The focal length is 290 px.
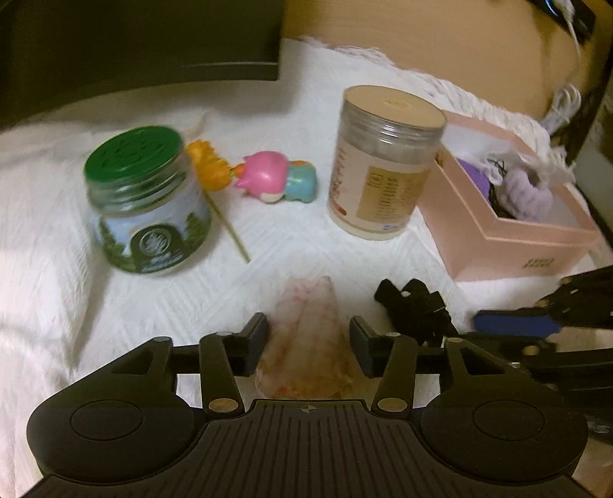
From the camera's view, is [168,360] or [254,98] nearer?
[168,360]

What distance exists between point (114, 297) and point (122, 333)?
3.0 cm

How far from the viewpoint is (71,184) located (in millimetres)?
174

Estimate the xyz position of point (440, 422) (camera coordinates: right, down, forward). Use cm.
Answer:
(3.0, 3.9, 5.2)

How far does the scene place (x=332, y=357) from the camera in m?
0.16

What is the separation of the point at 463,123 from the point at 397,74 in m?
0.11

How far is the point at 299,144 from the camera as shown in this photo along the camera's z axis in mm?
293

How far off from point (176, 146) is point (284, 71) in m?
0.21

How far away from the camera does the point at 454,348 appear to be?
0.264 feet

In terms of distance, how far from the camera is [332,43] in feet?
1.04

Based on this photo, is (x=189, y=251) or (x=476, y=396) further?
(x=189, y=251)

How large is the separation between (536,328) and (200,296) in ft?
0.70

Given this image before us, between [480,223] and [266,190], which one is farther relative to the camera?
[266,190]

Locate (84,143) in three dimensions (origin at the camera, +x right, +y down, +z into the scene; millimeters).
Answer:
(-219, -108, 205)

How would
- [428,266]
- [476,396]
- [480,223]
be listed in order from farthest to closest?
[428,266]
[480,223]
[476,396]

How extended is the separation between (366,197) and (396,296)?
0.07 meters

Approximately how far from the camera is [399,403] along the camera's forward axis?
62 millimetres

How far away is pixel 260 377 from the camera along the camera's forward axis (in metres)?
0.15

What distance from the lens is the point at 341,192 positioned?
0.693 feet

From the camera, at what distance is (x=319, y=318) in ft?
0.58

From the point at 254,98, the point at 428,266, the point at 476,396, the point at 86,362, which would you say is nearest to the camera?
the point at 476,396

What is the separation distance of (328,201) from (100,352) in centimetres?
20.9

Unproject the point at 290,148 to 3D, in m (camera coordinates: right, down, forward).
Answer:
(-0.017, -0.111, 0.289)
